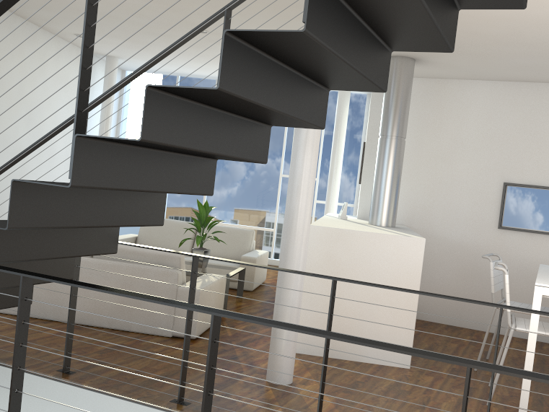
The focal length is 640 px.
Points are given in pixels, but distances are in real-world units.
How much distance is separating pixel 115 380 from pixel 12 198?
4.70 ft

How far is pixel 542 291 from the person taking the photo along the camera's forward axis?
126 inches

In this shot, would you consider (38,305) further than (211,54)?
No

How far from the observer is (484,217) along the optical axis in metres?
5.60

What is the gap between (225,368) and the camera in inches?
144

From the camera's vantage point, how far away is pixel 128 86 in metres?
8.89

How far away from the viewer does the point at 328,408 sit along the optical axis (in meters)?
3.17

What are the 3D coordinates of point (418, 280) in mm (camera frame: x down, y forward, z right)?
(474, 4054, 921)

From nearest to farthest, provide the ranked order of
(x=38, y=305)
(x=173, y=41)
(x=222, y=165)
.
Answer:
(x=38, y=305) → (x=173, y=41) → (x=222, y=165)

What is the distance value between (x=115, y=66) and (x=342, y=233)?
4803mm

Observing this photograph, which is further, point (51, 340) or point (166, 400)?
point (51, 340)

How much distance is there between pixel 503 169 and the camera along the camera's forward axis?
5.54 metres

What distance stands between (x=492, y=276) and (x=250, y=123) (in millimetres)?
2354

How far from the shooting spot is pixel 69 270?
316 cm

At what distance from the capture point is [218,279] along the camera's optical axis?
4.69 metres

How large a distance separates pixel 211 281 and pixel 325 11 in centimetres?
298

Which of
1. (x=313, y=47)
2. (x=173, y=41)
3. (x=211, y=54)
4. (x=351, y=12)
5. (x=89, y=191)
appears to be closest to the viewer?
(x=313, y=47)

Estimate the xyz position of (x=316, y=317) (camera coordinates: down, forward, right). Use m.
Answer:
(0.72, 4.14, 0.27)

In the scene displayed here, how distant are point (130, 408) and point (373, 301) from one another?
5.66 ft

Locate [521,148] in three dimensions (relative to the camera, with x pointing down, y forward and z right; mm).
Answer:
(-499, 5484, 2134)

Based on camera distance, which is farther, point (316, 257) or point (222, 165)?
point (222, 165)

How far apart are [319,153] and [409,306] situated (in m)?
4.67

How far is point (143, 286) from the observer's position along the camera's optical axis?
4.23 m
